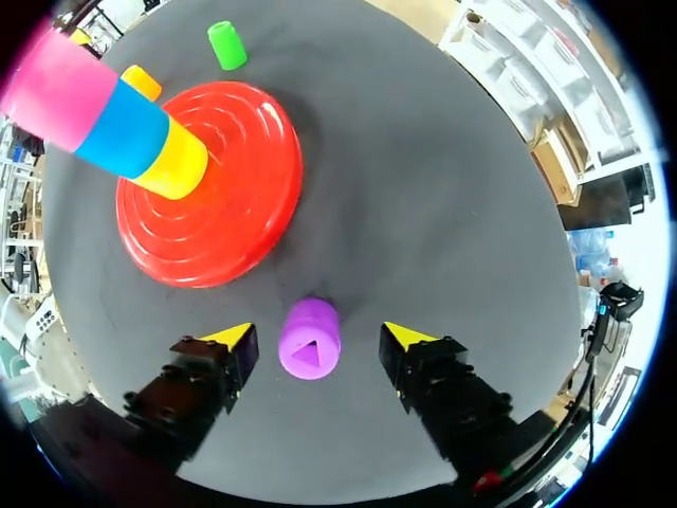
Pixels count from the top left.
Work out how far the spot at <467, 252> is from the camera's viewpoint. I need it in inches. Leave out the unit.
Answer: 6.2
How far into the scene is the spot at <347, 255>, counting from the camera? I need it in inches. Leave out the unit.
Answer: 6.1
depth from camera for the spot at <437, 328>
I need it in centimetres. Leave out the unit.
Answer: 15.4
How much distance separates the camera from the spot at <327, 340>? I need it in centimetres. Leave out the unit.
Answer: 10.1
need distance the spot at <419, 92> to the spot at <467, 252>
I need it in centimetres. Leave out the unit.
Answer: 15.3
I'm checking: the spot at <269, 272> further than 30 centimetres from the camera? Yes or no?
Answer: No.
